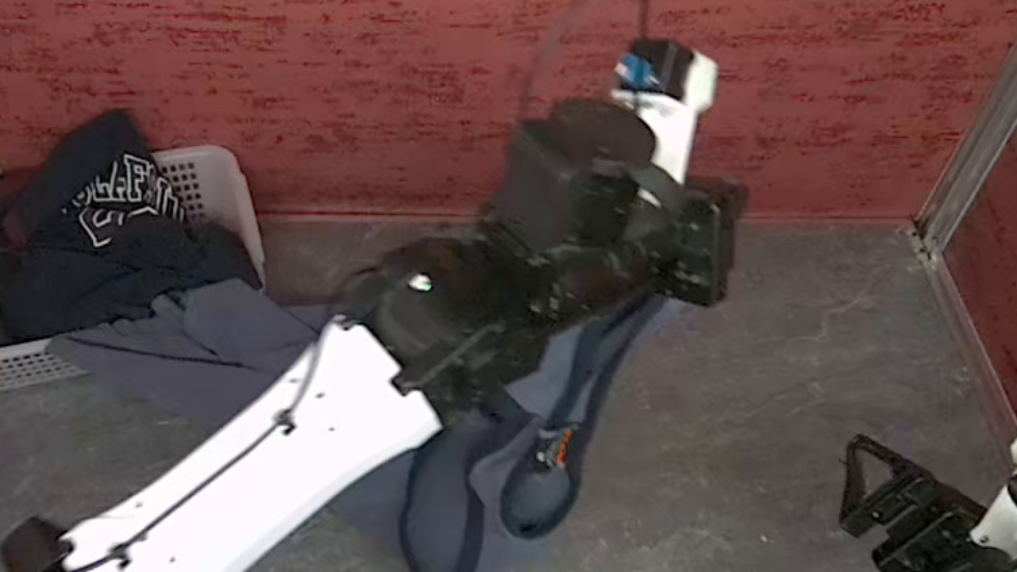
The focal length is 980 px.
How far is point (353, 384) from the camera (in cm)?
46.7
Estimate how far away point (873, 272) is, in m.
1.197
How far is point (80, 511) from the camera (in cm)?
97.9
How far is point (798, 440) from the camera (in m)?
1.049
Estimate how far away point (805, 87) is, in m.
1.107
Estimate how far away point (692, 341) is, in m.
1.135
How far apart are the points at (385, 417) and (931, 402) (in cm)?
84.5
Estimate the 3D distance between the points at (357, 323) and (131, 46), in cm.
71.5
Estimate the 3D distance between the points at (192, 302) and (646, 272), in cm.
57.2
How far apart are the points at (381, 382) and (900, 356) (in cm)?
86.6
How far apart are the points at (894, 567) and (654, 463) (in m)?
0.383
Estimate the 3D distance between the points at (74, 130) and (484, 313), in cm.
83.0
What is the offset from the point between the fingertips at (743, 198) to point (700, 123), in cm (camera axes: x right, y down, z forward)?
-5.2, -3.3, -8.3
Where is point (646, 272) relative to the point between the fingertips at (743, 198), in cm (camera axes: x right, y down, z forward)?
-8.5, 5.3, -9.4
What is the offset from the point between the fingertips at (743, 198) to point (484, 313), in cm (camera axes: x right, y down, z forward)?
-18.0, 7.6, -17.2
